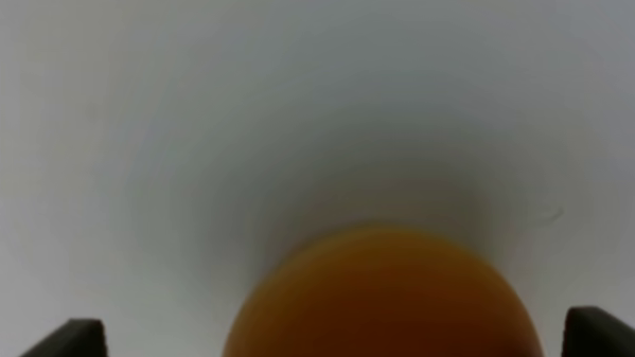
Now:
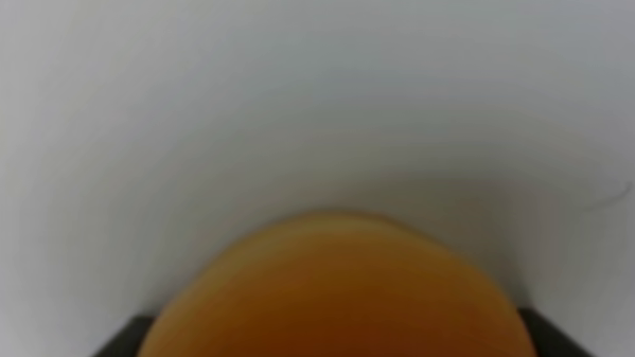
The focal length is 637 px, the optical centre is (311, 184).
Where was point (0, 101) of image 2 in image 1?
[102, 142]
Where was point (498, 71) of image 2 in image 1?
[459, 125]
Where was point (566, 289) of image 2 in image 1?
[517, 291]
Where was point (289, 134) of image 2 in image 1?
[308, 168]
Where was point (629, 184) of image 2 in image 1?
[559, 210]
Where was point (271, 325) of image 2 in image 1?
[296, 294]
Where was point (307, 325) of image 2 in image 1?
[321, 294]
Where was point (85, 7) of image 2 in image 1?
[167, 77]
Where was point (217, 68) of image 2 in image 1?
[258, 120]
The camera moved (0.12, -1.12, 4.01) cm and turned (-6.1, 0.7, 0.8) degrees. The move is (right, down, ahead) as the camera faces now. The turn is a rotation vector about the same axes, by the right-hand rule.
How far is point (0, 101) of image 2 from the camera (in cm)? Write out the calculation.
Match in image 1: (102, 142)
Lens distortion: small
With the camera's turn undone = (102, 142) rotated by (6.1, -0.7, -0.8) degrees = (90, 76)
Shift in x = 90 − 0 = 90 px
Pixels from centre = 90 − 311 = -221 px
Depth = (focal length × move right − pixels from centre × move ahead) / shift = (637 × 0.12 − (-221) × 4.01) / 90 = (76.44 − (-886.21)) / 90 = 962.65 / 90 = 10.7 cm
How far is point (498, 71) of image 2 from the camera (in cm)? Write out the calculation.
Match in image 1: (459, 125)
Lens distortion: small
With the camera's turn undone = (459, 125) rotated by (6.1, -0.7, -0.8) degrees = (452, 54)
Shift in x = 452 − 498 = -46 px
Pixels from centre = 452 − 311 = 141 px
Depth = (focal length × move right − pixels from centre × move ahead) / shift = (637 × 0.12 − 141 × 4.01) / (-46) = (76.44 − 565.41) / (-46) = -488.97 / (-46) = 10.6 cm
